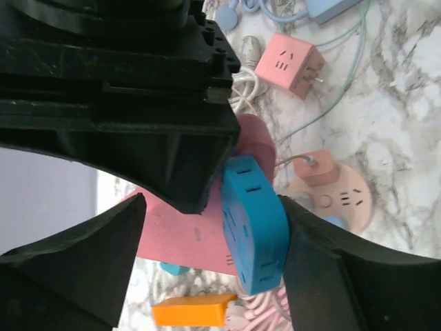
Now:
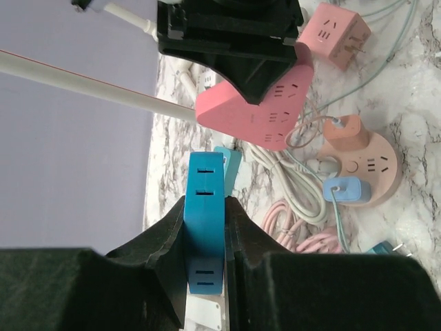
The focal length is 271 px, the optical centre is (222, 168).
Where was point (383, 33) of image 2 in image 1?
[337, 62]
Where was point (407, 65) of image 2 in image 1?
[364, 94]
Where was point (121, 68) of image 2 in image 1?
hidden
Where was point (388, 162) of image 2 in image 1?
[362, 194]
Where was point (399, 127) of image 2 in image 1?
[365, 157]
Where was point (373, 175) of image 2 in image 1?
[348, 209]
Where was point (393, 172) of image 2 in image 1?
[367, 204]
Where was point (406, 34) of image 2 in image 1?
[359, 64]
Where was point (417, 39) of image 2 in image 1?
[370, 69]
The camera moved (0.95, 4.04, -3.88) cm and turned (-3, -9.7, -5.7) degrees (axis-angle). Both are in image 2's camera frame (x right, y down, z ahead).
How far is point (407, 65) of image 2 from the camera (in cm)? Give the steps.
Same point in image 1: (364, 94)
Lens distortion: small
Without the rotation = (364, 94) rotated by (3, 9.7, 5.7) degrees = (440, 88)
Shift in x = 440 - 407 = 33 px
Pixels from centre = 440 - 222 = 218 px
Depth = (focal length * move right - pixels from centre * move ahead) / shift = (271 * 0.95 - 218 * (-3.88)) / 33 = (257.45 - (-845.84)) / 33 = 1103.29 / 33 = 33.4 cm
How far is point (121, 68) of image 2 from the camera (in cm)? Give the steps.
Same point in image 1: hidden, so can't triangulate
Estimated depth ~ 69.9 cm
